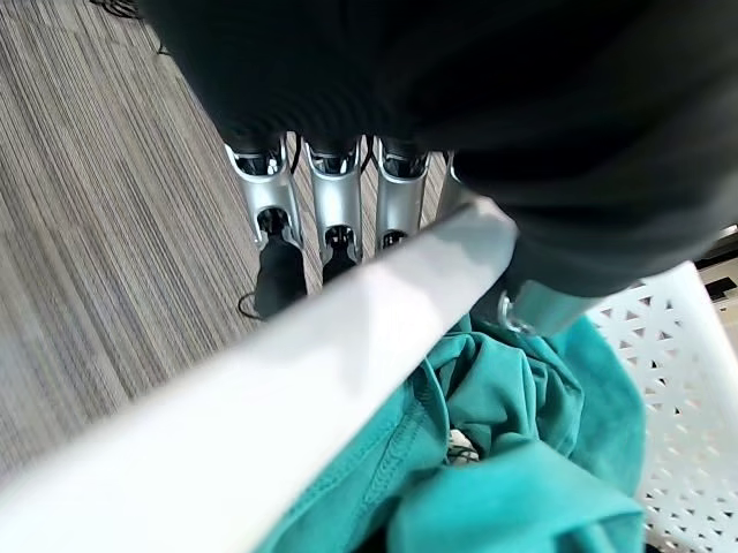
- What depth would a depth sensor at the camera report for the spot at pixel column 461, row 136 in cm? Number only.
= 6.7
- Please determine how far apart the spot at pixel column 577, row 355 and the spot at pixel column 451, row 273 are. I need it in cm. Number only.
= 14.2
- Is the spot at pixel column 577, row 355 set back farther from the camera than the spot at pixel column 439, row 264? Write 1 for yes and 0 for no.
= 1
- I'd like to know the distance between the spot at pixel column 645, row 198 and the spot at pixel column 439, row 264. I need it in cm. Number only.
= 3.7
